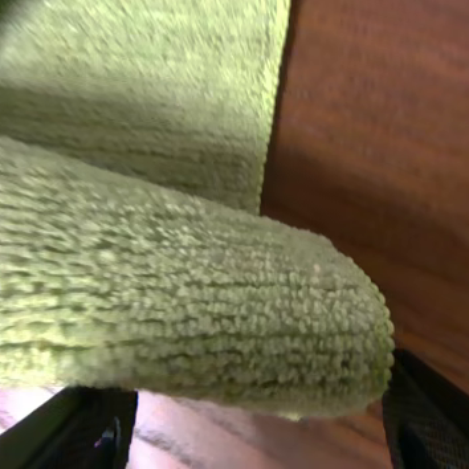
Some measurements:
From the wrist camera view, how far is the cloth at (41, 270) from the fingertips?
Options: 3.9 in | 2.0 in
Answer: 2.0 in
